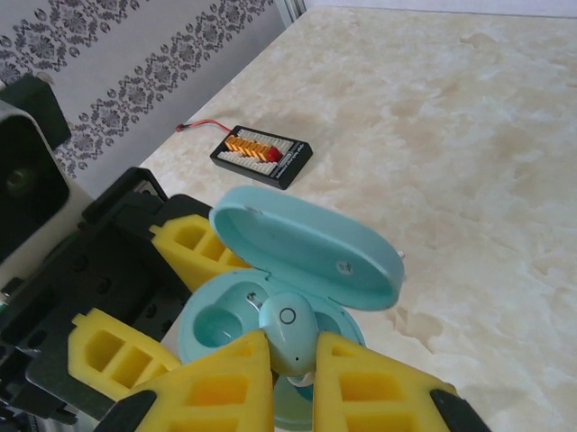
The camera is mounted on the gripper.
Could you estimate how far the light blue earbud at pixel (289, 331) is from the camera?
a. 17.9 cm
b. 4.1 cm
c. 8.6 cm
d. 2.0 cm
c.
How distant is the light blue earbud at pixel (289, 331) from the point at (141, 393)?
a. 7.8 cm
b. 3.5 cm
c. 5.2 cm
b.
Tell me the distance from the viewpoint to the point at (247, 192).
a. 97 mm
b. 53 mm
a.
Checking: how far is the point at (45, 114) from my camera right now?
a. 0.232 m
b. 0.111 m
b.
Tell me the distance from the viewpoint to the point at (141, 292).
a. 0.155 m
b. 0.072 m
a.
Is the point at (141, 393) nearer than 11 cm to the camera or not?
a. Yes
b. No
a.
